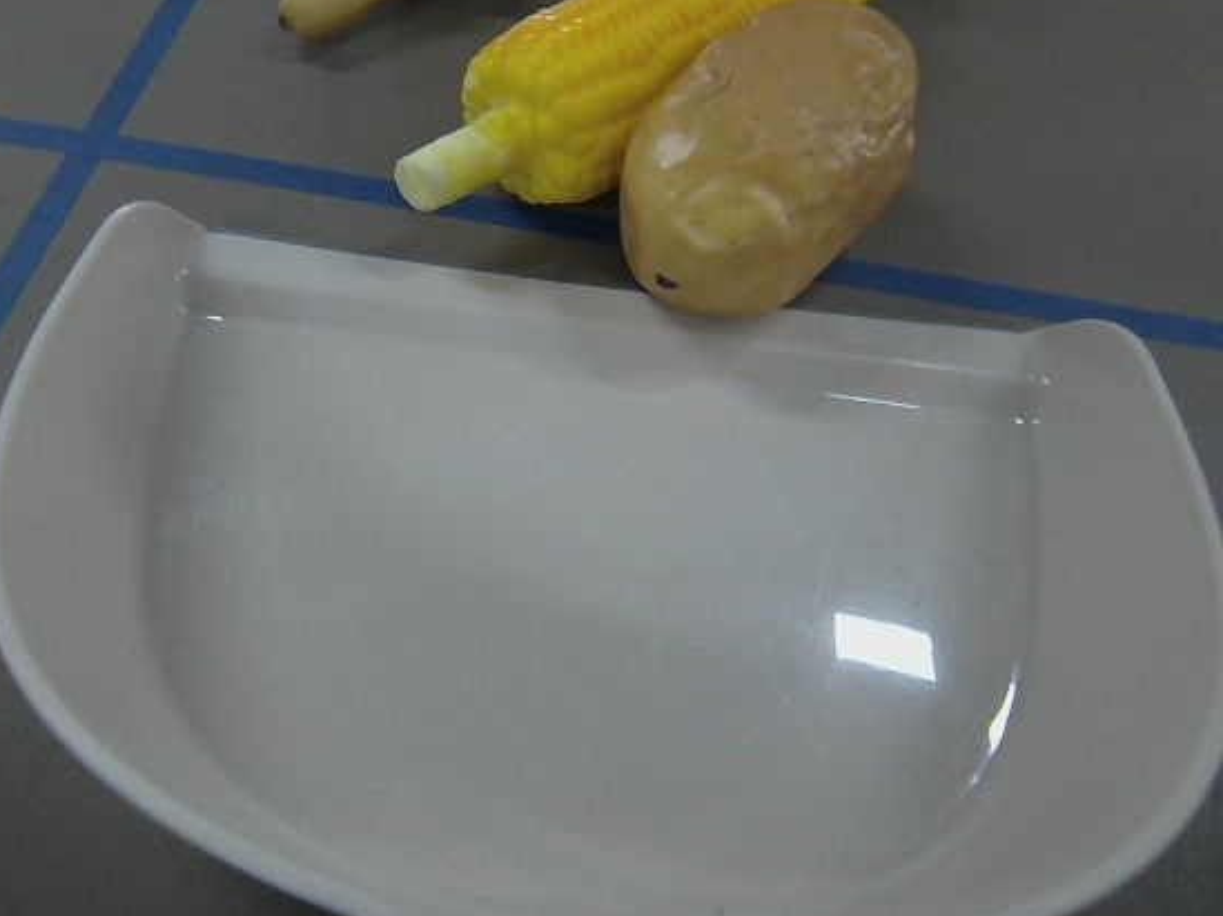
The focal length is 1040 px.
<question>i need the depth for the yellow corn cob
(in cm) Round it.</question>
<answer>25 centimeters</answer>
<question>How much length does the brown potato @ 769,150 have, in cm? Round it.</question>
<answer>9 centimeters</answer>
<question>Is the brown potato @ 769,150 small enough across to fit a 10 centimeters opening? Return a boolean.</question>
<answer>true</answer>
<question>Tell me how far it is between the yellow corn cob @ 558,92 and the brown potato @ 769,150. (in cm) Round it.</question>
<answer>5 centimeters</answer>
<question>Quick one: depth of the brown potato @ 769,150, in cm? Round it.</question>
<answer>23 centimeters</answer>
